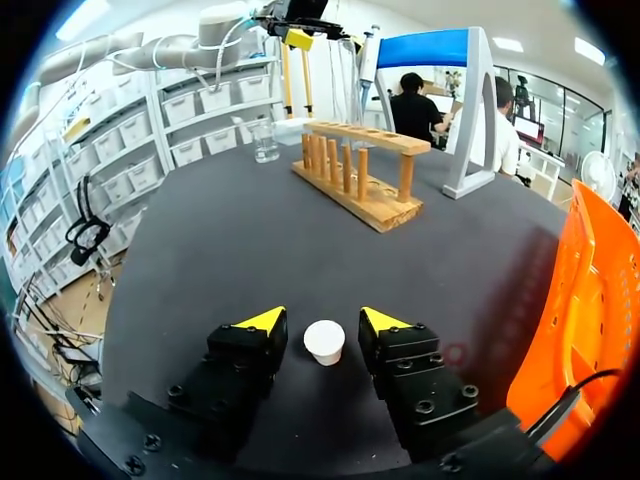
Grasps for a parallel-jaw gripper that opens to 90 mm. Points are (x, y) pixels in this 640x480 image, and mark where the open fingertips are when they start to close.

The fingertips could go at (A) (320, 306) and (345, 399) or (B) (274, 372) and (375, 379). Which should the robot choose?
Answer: A

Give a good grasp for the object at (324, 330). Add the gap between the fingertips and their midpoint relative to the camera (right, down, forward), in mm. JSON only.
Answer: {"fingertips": [[291, 356], [362, 341]], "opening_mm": 44, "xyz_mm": [2, 69, 111]}

